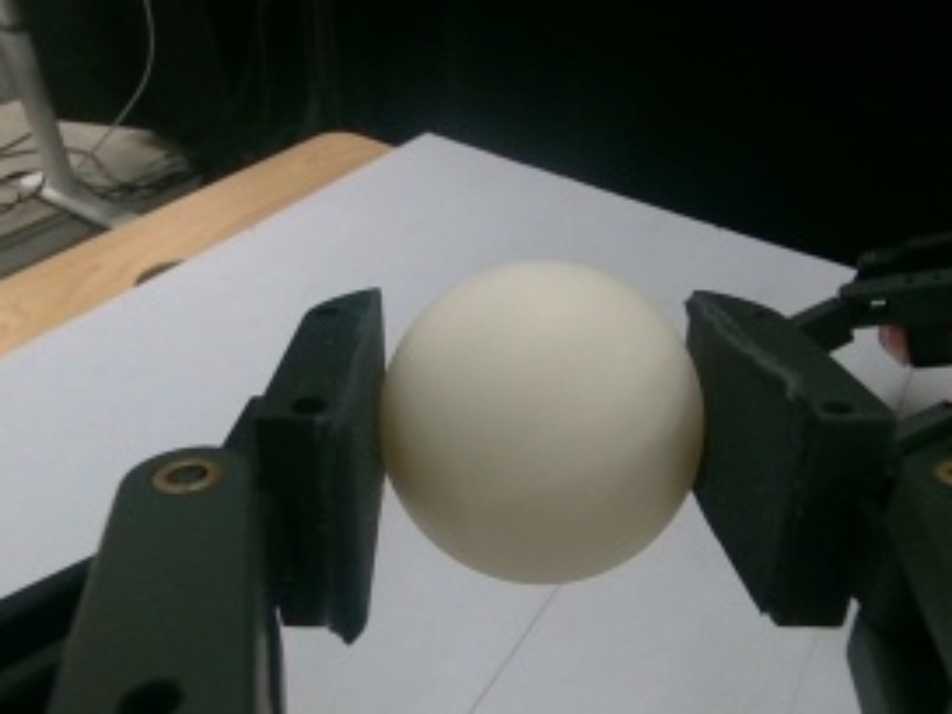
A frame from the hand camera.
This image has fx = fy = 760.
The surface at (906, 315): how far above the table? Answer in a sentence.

It's 7.5 centimetres up.

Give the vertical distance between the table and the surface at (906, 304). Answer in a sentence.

Its height is 7.9 centimetres.

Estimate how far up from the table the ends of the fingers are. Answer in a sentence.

I'd estimate 17.7 centimetres.

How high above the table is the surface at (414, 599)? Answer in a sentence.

It's 0.0 centimetres up.

